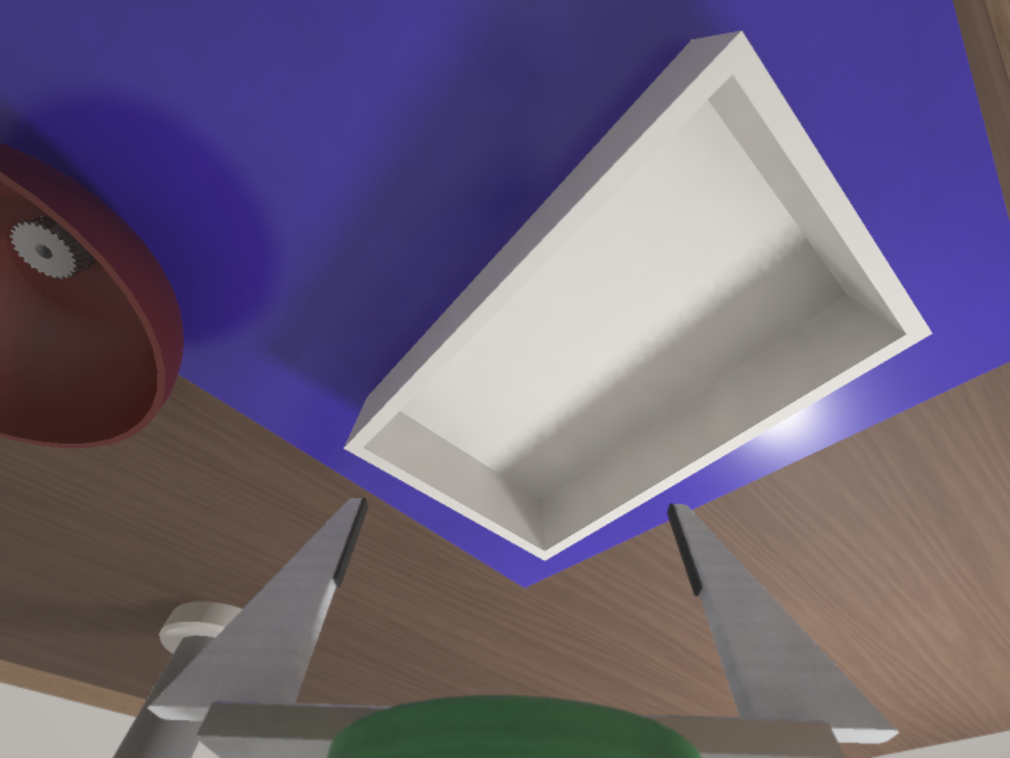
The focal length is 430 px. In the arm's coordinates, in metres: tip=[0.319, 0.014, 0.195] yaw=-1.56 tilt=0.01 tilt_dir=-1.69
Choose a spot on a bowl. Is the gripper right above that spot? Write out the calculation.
Bowl: at (82, 320)
Where the gripper would land: (515, 325)
Offset right in the image: about -0.222 m
Offset up in the image: about 0.003 m
Image right, in the arm's axes = (cos(yaw), sin(yaw)) = (cos(-1.56), sin(-1.56)) = (0.011, -1.000)
Image up, in the arm's axes = (-sin(yaw), cos(yaw)) = (1.000, 0.011)
Move = offset right * image right + offset up * image up = -0.222 * (0.011, -1.000) + 0.003 * (1.000, 0.011) = (0.001, 0.222) m
Goal = tip + move = (0.319, 0.014) + (0.001, 0.222) = (0.320, 0.236) m
Length of the move = sqrt(0.001^2 + 0.222^2) = 0.222 m
Lined up (within 0.02 m)? 0.222 >= 0.02, so no
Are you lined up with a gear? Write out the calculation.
Gear: at (49, 247)
Where the gripper would land: (515, 325)
Offset right in the image: about -0.203 m
Offset up in the image: about 0.045 m
Image right, in the arm's axes = (cos(yaw), sin(yaw)) = (cos(-1.56), sin(-1.56)) = (0.011, -1.000)
Image up, in the arm's axes = (-sin(yaw), cos(yaw)) = (1.000, 0.011)
Move = offset right * image right + offset up * image up = -0.203 * (0.011, -1.000) + 0.045 * (1.000, 0.011) = (0.043, 0.203) m
Goal = tip + move = (0.319, 0.014) + (0.043, 0.203) = (0.362, 0.217) m
Length of the move = sqrt(0.043^2 + 0.203^2) = 0.208 m
Lined up (within 0.02 m)? 0.208 >= 0.02, so no
